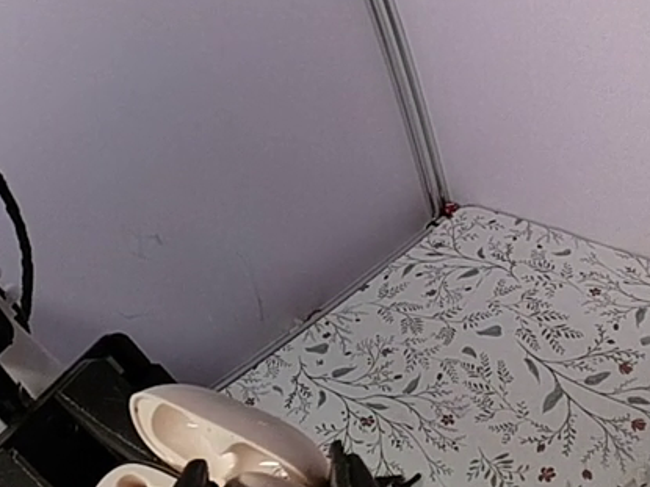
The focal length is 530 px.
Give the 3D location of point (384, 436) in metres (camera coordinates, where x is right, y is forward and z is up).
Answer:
(0.067, 0.554, -0.208)

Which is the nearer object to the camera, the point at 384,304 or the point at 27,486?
the point at 27,486

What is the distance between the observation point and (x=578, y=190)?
663mm

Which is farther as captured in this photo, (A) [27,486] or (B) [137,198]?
(B) [137,198]

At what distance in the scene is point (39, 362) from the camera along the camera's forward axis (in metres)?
0.180

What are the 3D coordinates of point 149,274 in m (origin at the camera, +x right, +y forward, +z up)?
(-0.227, 0.669, -0.043)

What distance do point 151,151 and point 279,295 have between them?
29.4cm

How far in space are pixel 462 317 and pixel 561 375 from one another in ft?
0.526

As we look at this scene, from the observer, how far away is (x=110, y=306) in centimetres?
64.9

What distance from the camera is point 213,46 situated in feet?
2.070

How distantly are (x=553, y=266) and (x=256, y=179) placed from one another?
42.1 centimetres

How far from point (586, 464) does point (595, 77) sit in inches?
16.33

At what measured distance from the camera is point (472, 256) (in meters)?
0.757

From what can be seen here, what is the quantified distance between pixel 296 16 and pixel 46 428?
0.650 m

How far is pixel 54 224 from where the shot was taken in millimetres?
580

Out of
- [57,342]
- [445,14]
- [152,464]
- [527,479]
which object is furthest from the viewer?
[445,14]

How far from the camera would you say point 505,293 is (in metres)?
0.669

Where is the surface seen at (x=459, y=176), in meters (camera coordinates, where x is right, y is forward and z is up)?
(0.220, 0.849, 0.107)

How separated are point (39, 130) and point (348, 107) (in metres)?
0.436

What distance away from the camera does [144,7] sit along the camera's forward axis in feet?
1.859

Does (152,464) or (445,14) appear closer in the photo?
(152,464)

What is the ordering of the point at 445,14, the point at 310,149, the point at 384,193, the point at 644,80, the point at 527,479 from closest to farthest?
the point at 527,479 < the point at 644,80 < the point at 445,14 < the point at 310,149 < the point at 384,193

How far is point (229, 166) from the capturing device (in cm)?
69.2
